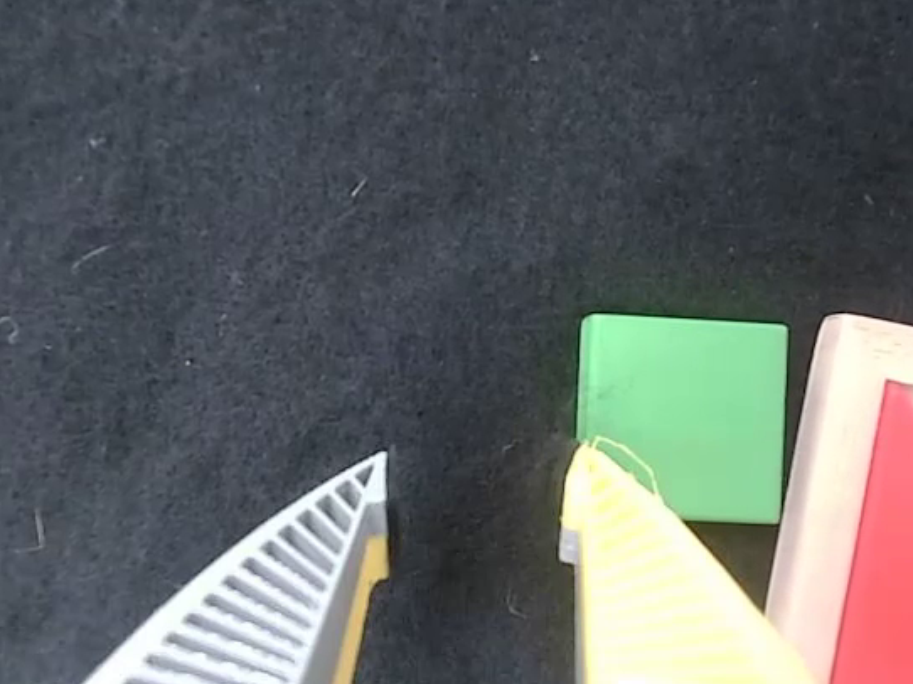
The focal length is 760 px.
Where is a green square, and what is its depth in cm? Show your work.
Position in the image: (683, 411)
Opposite edges: (577, 414), (785, 423)
Size in pixels = sqrt((785 - 577)^2 + (423 - 414)^2) = 208 px
True size: about 3.5 cm
Depth = focal length * true size / size in pixels = 760 * 3.5 / 208 = 12.8 cm
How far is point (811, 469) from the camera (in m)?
0.135
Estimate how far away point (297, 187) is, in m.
0.138
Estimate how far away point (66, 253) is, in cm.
13.7
